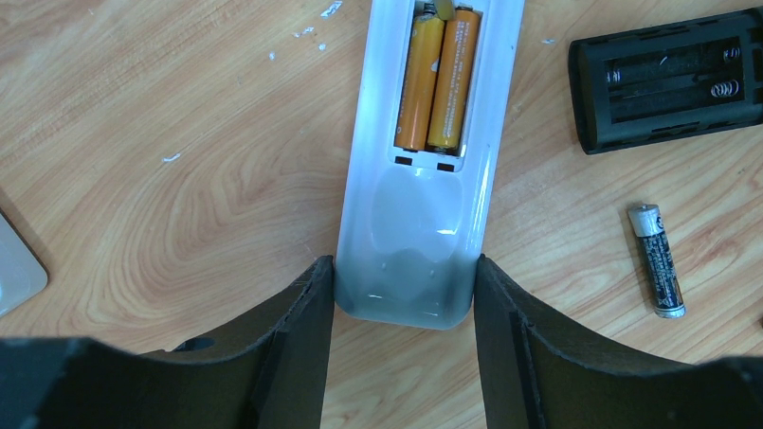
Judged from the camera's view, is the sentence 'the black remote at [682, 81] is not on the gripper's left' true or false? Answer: true
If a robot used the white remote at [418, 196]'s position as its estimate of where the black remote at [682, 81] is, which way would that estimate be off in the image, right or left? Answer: left
